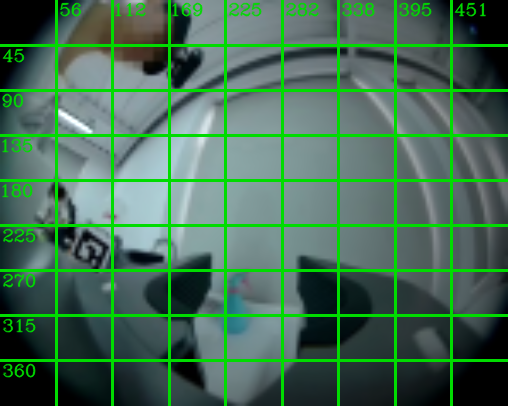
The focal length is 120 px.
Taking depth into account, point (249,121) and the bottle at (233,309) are 44.6 inches apart.
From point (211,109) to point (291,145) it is 43.9 inches.
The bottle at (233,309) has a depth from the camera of 11.0 inches.
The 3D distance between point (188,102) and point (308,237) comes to 79.3 inches.
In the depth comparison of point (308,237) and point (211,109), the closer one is point (308,237).
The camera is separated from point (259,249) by 21.3 inches.
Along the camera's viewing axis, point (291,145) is 25.9 inches out.
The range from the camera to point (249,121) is 34.2 inches.
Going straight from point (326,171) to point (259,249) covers 20.0 inches.
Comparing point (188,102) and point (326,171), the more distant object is point (188,102).
